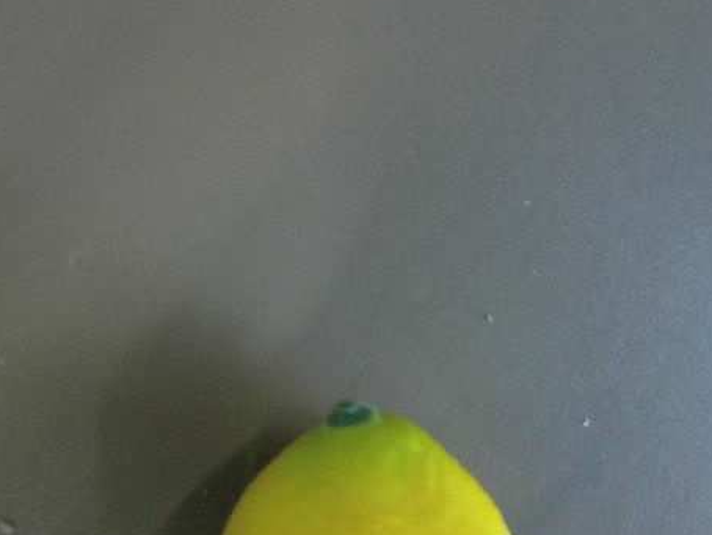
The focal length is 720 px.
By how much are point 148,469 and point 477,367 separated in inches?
3.10

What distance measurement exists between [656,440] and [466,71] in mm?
96

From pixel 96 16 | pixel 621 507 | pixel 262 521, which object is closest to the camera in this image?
pixel 262 521

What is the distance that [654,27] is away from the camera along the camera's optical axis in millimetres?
158

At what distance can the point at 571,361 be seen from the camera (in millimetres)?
168

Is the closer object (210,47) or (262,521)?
(262,521)

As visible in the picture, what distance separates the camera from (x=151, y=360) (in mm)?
164

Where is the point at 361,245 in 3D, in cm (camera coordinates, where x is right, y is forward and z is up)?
(0.1, 16.3, 0.5)

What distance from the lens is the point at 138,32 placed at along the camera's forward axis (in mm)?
154

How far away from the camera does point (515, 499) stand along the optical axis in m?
0.172

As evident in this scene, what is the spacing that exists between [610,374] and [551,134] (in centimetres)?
5.7

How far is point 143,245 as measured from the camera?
0.161 metres

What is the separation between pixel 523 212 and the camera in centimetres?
16.3

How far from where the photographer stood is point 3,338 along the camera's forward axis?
0.533 feet

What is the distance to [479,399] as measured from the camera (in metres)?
0.169

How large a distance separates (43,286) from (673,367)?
0.144 meters

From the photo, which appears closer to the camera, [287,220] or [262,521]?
[262,521]

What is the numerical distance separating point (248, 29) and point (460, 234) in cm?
6.5

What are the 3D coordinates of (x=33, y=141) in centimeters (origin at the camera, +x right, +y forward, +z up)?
(-7.1, 15.7, 2.7)

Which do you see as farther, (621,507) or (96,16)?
(621,507)

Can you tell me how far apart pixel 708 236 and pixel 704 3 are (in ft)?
0.170

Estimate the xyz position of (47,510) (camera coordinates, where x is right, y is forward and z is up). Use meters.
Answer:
(-0.070, 0.168, -0.055)

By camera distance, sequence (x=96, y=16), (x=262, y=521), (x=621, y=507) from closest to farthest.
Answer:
(x=262, y=521), (x=96, y=16), (x=621, y=507)
